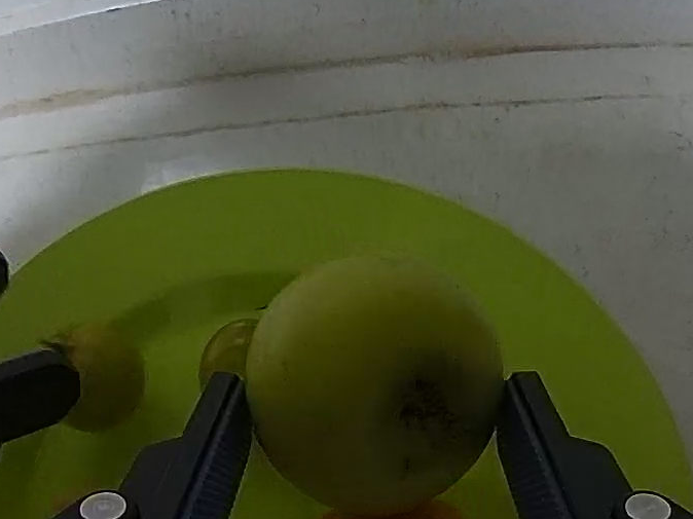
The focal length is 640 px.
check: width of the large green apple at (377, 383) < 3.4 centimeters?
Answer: nope
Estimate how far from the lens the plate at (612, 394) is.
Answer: About 14.6 centimeters from the camera.
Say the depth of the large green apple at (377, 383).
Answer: About 9.8 centimeters from the camera.
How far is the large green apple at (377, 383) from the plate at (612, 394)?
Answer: My estimate is 7.8 centimeters.
